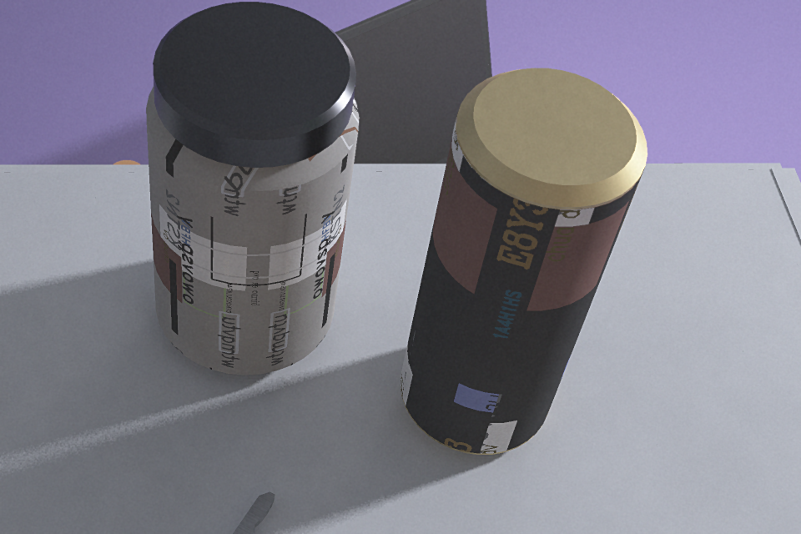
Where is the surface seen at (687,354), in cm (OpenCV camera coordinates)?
(10.7, 3.2, 46.5)

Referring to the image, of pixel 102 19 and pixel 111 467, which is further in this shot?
pixel 102 19

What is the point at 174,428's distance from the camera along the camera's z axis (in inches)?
16.48

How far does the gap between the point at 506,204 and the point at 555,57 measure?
1.165 meters

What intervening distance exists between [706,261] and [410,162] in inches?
31.39

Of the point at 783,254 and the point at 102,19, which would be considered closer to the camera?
the point at 783,254

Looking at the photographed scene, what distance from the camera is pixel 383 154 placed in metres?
1.250

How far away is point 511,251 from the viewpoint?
34.1 centimetres

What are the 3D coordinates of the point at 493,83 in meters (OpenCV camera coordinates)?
(0.026, -0.051, 0.346)

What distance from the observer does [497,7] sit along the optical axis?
1.506 m

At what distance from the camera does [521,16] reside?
4.924 feet

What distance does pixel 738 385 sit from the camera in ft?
1.504

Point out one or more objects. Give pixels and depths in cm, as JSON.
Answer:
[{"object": "jar", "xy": [249, 183], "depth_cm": 35.6}]

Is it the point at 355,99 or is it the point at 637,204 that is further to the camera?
the point at 355,99

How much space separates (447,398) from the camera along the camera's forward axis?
0.403 metres

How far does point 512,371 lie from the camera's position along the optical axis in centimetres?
38.3

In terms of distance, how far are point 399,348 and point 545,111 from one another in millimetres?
137

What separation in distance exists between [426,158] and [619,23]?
375 millimetres
